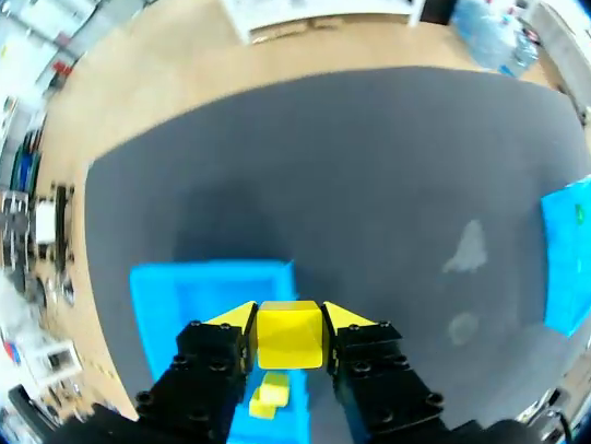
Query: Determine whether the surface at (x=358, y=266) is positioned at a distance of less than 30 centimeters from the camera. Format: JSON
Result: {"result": true}
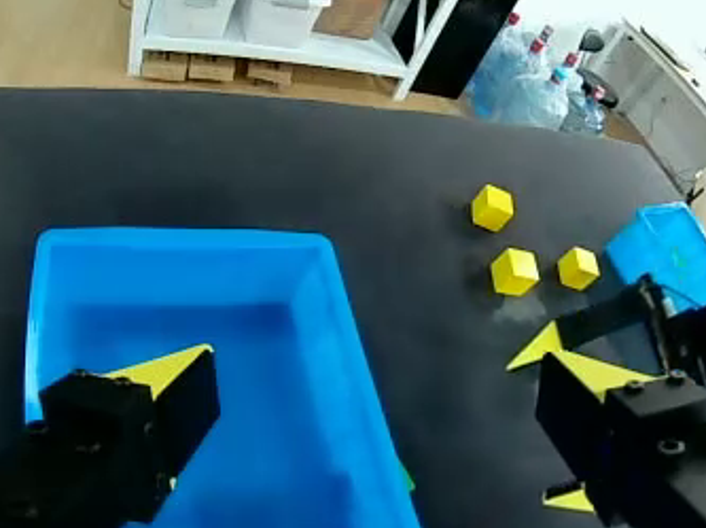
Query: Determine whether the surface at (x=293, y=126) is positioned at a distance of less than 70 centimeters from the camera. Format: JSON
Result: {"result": true}
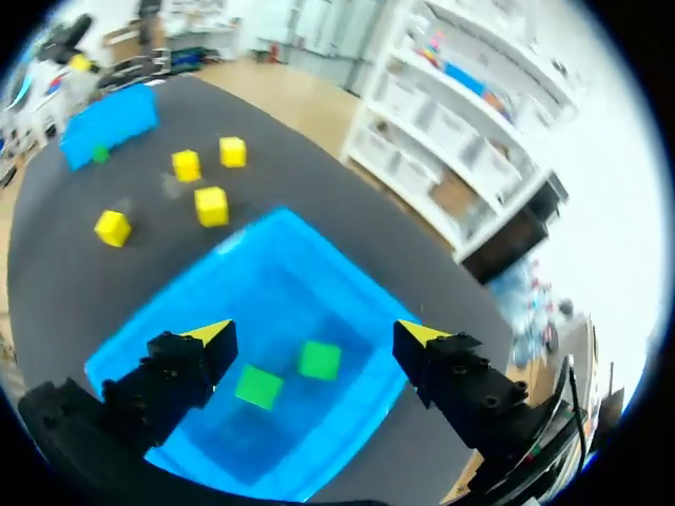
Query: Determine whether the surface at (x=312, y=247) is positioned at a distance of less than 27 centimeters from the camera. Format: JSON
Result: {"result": true}
